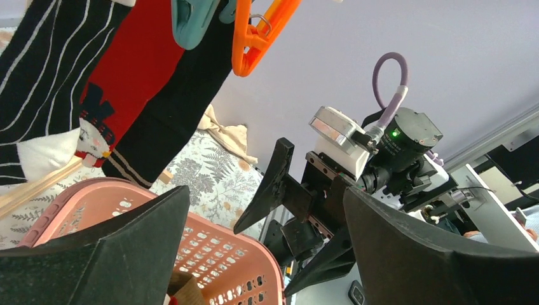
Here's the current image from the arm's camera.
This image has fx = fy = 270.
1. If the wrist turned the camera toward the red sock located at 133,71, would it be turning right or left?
left
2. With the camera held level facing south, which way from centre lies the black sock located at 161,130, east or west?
east
